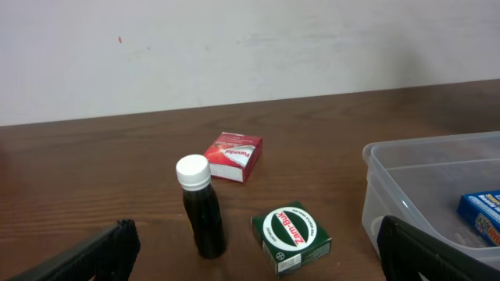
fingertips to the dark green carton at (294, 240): 17 centimetres
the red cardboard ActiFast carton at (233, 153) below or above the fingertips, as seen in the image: above
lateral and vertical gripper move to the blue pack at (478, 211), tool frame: right 24 centimetres; down 11 centimetres
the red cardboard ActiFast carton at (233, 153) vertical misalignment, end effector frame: down 11 centimetres
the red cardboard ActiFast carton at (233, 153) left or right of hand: left
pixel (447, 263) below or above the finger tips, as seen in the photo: below
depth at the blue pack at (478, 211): 26 centimetres
